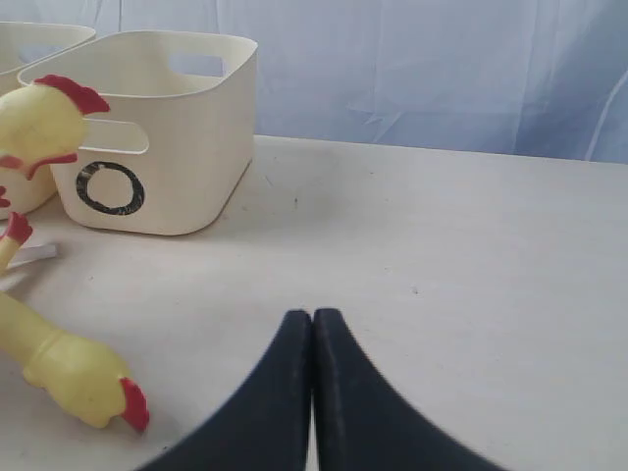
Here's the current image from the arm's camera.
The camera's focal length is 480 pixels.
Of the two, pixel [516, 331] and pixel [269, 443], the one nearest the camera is pixel [269, 443].
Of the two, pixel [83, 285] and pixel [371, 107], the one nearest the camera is pixel [83, 285].
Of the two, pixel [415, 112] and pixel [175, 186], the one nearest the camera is pixel [175, 186].
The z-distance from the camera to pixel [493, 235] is 48.3 centimetres.
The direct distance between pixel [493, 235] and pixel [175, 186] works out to 30.9 centimetres.
